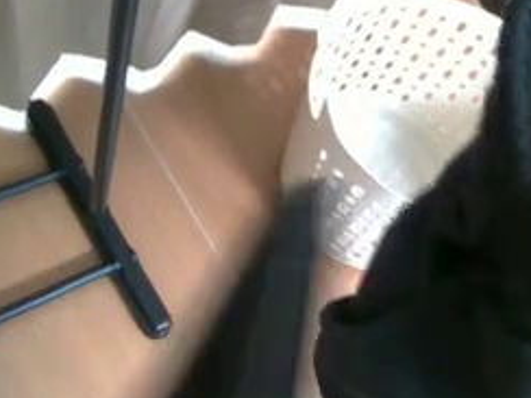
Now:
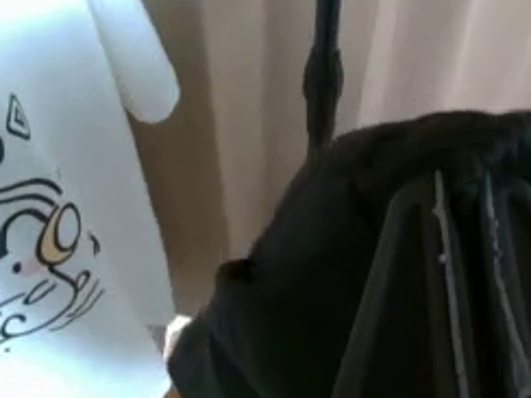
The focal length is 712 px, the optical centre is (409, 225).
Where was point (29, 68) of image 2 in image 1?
out of view
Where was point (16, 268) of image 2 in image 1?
out of view
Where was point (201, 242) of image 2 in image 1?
out of view
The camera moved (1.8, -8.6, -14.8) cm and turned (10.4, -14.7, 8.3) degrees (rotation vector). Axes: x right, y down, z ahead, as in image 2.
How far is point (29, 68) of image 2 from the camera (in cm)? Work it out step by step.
Match in image 1: out of view, so can't triangulate
Depth ~ 50.1 cm
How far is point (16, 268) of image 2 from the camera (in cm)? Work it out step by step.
Match in image 1: out of view, so can't triangulate
Depth ~ 54.7 cm
